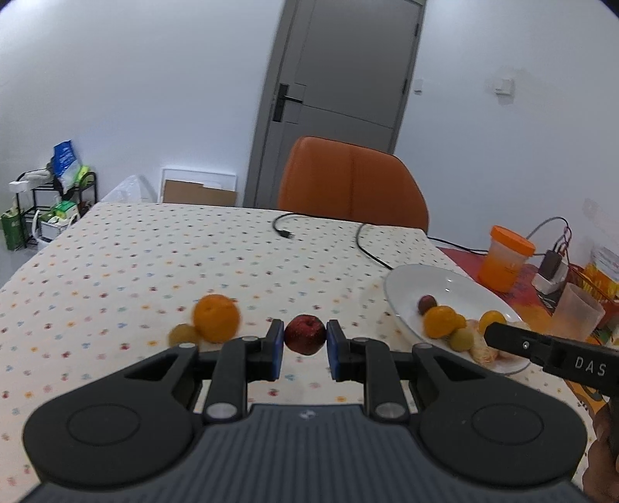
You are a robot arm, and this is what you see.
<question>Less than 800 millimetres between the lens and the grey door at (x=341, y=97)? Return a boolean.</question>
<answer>False</answer>
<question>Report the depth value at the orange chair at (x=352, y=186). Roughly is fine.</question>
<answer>756 millimetres</answer>
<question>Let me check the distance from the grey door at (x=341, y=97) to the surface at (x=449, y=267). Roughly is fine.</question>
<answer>1398 millimetres</answer>
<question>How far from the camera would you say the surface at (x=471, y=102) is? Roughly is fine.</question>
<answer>1024 millimetres</answer>
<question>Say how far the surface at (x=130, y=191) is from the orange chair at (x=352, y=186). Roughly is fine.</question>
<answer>1228 millimetres</answer>
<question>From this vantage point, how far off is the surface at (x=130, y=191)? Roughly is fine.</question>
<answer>1314 millimetres</answer>
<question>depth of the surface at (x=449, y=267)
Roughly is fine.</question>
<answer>491 millimetres</answer>
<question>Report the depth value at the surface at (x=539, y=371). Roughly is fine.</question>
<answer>258 millimetres</answer>
